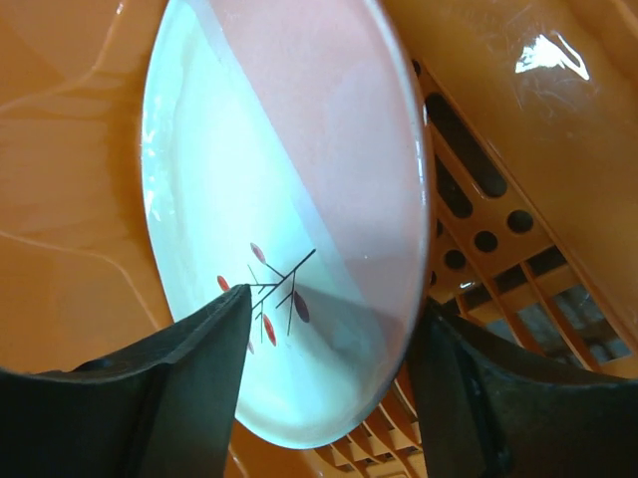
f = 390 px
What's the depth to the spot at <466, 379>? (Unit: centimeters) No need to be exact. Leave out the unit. 8
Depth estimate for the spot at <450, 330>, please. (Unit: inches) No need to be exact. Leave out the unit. 4
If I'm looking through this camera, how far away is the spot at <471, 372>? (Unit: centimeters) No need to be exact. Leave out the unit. 8
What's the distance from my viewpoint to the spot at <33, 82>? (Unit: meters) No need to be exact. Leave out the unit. 0.19
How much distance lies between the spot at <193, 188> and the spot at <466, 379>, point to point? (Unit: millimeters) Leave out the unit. 178
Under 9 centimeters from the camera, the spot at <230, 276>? No.
